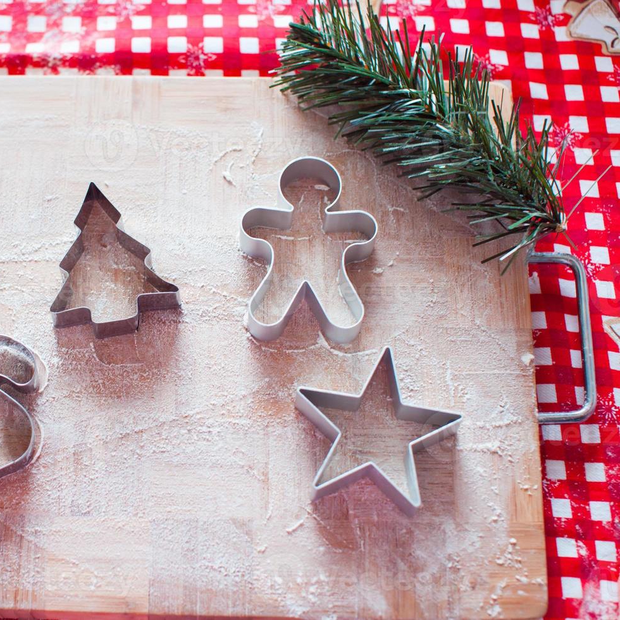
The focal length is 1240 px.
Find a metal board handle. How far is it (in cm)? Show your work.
Pixel: (584, 340)
Edge pixels: (567, 254), (580, 421)
Apparent size = sqrt((580 - 567)^2 + (421 - 254)^2) = 168 px
Physical size: about 6.0 cm
Depth = focal length * physical size / apparent size = 1240 * 6.0 / 168 = 44.3 cm
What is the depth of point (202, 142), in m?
0.472
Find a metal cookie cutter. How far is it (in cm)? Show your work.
Pixel: (328, 226)
Edge pixels: (309, 157), (322, 332)
Apparent size = sqrt((322 - 309)^2 + (332 - 157)^2) = 175 px
Physical size: about 6.3 cm
Depth = focal length * physical size / apparent size = 1240 * 6.3 / 175 = 44.6 cm
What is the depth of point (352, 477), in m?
0.420
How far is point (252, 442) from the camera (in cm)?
43.3
